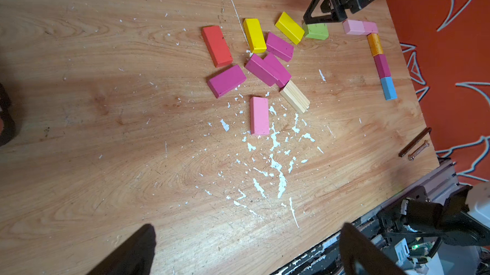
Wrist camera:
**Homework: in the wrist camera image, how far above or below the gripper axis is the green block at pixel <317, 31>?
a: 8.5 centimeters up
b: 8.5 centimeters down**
a

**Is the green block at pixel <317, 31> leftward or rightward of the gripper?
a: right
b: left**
a

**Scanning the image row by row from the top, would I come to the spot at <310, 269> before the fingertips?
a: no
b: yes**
a

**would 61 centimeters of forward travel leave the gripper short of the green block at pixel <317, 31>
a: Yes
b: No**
b

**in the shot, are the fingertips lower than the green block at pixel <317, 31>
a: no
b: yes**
b

